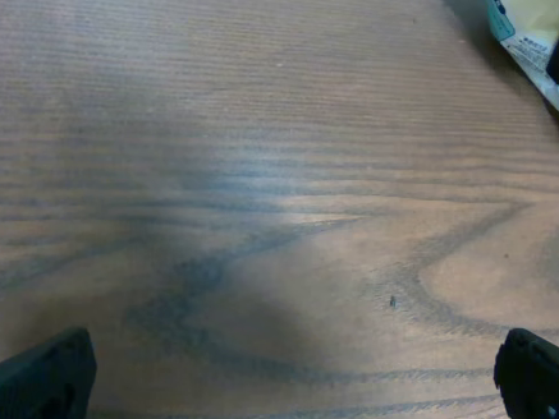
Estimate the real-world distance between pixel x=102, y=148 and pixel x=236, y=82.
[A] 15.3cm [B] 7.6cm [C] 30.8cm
B
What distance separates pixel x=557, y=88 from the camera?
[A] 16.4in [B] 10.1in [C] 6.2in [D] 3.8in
B
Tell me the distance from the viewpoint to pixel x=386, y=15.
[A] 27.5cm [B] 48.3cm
A
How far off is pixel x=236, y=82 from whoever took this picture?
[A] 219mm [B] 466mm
A
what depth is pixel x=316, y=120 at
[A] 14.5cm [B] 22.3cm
B
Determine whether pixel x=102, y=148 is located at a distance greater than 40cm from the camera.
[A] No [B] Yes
A
